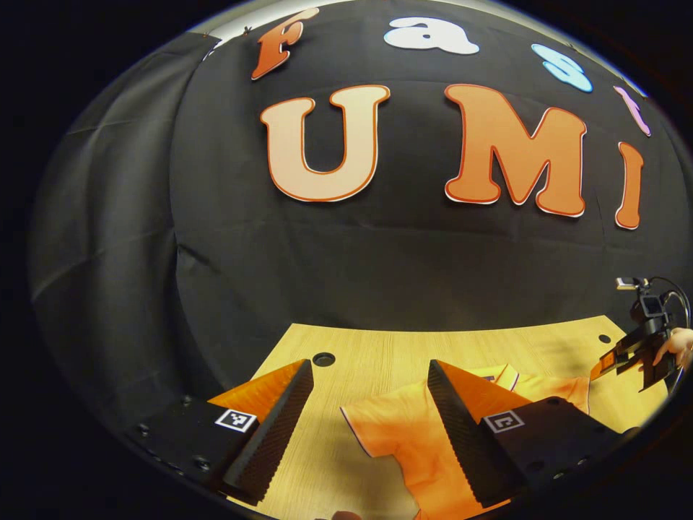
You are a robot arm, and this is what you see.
Camera distance of the point at (x=304, y=277), in millimetres? No need to be exact.
=> From the lens, the point at (x=304, y=277) is about 623 millimeters away.
Is the point at (x=321, y=308) nearer the camera than the point at (x=515, y=263), or is it the reverse?
=> Comparing how far the point at (x=321, y=308) and the point at (x=515, y=263) are from the camera, the nearer is the point at (x=515, y=263).
So how far is the point at (x=307, y=206) from the point at (x=280, y=280), in millimetres? No need to be exact.
=> Straight-line distance, the point at (x=307, y=206) to the point at (x=280, y=280): 254 millimeters.
Depth of the point at (x=280, y=280) from the viewer, in millimetres? No need to be exact.
=> In camera coordinates, the point at (x=280, y=280) has a depth of 649 millimeters.
How far off is the point at (x=321, y=308) from the point at (x=211, y=365), in millimetres? No need to be exact.
=> As the crow flies, the point at (x=211, y=365) to the point at (x=321, y=308) is 471 millimeters.
Checking: how far is the point at (x=211, y=365) from my camera right now, in millimetres? No need to be exact.
=> From the lens, the point at (x=211, y=365) is about 617 millimeters away.
Next, the distance between the point at (x=448, y=258) and the point at (x=515, y=263). I need it in millimetres. No need to be exact.
=> The Euclidean distance from the point at (x=448, y=258) to the point at (x=515, y=263) measures 169 millimeters.
Range to the point at (x=448, y=258), in millimetres? No need to be exact.
=> From the lens, the point at (x=448, y=258) is about 487 millimeters away.
